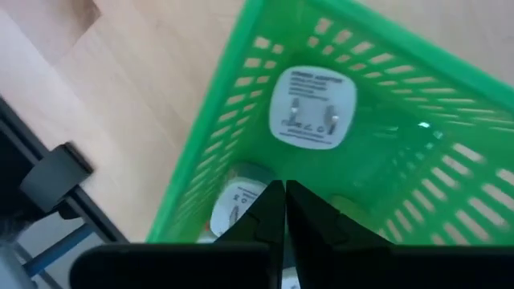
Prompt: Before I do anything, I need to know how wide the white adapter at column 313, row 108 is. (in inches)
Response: 1.2 in

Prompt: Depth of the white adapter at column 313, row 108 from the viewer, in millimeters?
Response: 91 mm

